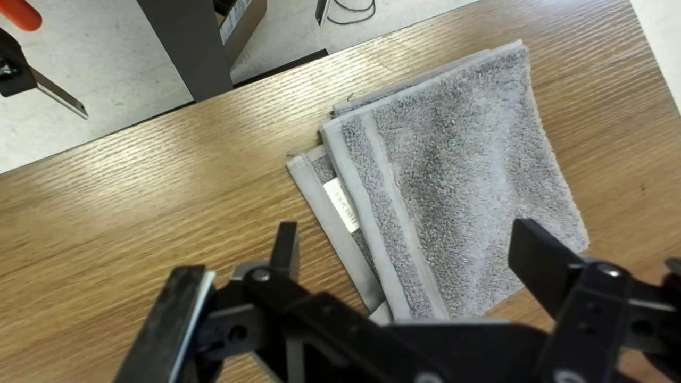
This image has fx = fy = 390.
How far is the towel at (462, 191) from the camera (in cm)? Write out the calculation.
Actual span ~ 16.6 cm
Edges: (419, 81), (504, 298)
Span in the image = sqrt((504 - 419)**2 + (298 - 81)**2) = 233 px
Depth = focal length * actual span / span in the image = 390 * 16.6 / 233 = 27.8 cm
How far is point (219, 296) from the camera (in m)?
0.112
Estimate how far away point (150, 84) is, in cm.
96.1
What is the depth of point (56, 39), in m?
0.941
